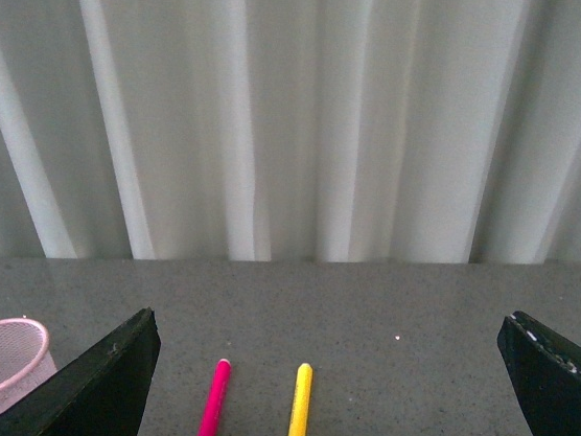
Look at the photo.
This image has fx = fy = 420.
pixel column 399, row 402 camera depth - 0.413 m
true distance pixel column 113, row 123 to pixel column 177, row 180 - 0.120 m
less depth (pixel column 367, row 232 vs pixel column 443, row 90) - pixel column 443, row 90
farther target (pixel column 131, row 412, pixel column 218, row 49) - pixel column 218, row 49
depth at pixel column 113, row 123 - 0.535 m
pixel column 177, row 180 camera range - 0.615 m
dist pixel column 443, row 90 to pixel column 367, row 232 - 0.227 m
